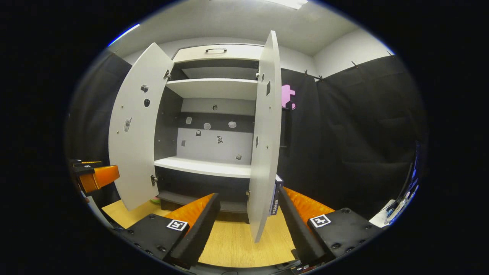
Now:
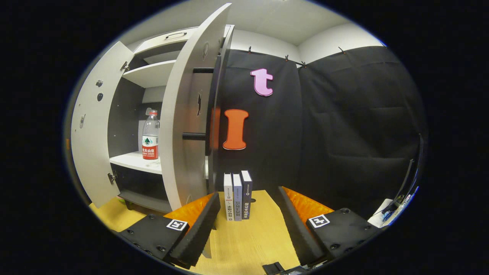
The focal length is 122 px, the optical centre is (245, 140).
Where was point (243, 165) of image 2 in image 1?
hidden
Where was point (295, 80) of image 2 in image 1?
[314, 94]
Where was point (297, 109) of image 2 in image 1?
[316, 122]
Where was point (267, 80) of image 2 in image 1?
[291, 95]
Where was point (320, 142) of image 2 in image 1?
[335, 151]
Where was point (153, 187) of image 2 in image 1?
[192, 189]
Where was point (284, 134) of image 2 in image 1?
[305, 144]
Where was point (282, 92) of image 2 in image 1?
[303, 106]
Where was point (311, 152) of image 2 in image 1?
[328, 160]
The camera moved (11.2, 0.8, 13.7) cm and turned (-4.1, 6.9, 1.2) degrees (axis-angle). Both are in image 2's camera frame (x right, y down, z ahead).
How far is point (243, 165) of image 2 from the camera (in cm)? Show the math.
Same point in image 1: hidden, so can't triangulate
Depth ≈ 83.6 cm
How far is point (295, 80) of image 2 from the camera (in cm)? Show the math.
Same point in image 1: (314, 94)
Lens distortion: too large to triangulate
Depth ≈ 92.9 cm
